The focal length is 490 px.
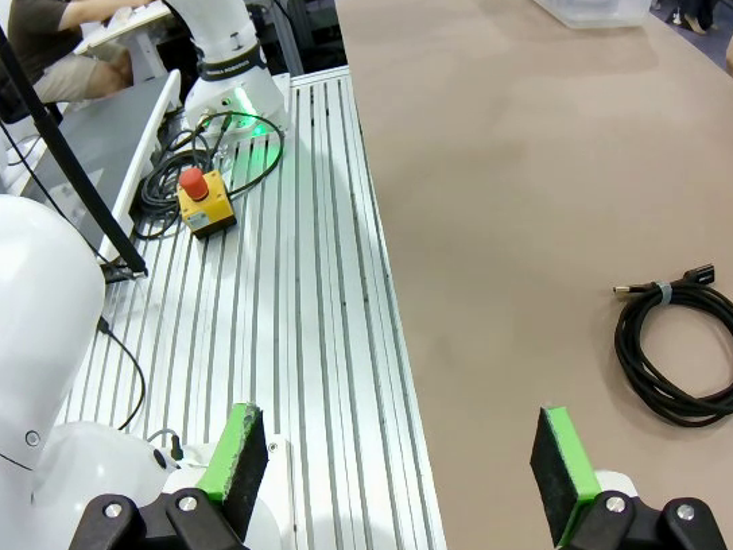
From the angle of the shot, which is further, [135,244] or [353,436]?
[135,244]

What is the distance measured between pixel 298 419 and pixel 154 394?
208mm

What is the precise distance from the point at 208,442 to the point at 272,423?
84 millimetres

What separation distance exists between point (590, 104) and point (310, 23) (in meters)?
2.24

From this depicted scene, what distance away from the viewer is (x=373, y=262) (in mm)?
651

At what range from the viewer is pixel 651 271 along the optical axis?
393 millimetres

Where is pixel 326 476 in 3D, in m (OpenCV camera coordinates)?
(-0.043, 0.212, 0.484)

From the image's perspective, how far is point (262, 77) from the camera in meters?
0.88

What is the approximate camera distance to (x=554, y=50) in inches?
26.08

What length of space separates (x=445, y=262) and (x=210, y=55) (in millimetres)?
653

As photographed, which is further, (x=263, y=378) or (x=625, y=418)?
(x=263, y=378)

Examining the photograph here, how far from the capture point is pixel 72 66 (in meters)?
1.90

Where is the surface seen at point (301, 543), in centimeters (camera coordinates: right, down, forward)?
(-6.8, 27.3, 44.1)

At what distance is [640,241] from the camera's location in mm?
414

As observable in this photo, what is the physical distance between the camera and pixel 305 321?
61.3 centimetres

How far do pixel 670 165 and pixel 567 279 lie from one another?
8.77 inches

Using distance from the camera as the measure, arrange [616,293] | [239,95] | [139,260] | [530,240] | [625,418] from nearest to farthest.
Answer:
[625,418] < [616,293] < [530,240] < [139,260] < [239,95]

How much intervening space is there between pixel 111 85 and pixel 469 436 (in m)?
2.49

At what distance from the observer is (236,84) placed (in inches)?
33.38

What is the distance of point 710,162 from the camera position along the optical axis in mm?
462

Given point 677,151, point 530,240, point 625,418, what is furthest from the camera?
point 677,151

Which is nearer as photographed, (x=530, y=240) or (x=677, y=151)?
(x=530, y=240)

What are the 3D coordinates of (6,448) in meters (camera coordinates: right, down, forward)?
(-0.171, 0.081, 0.174)
